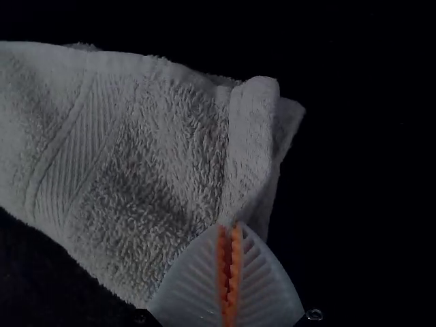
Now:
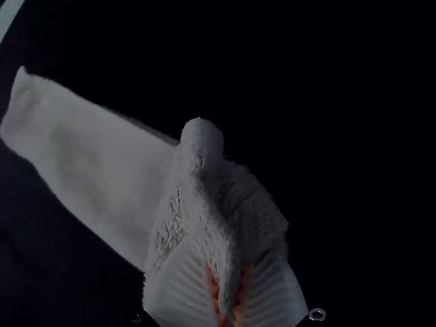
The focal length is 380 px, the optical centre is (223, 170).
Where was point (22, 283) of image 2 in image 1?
out of view
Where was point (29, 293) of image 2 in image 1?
out of view
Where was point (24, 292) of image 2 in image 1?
out of view
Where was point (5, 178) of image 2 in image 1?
out of view
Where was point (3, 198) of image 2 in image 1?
out of view
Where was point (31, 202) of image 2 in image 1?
out of view
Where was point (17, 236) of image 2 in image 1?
out of view
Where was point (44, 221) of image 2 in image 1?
out of view
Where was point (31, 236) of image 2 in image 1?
out of view
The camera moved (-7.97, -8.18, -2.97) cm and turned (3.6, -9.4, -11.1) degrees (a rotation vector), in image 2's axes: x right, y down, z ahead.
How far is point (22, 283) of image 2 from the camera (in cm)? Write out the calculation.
In image 1: out of view, so can't triangulate
Depth ≈ 32.7 cm
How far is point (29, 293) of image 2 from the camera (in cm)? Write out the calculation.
In image 1: out of view, so can't triangulate
Depth ≈ 31.9 cm
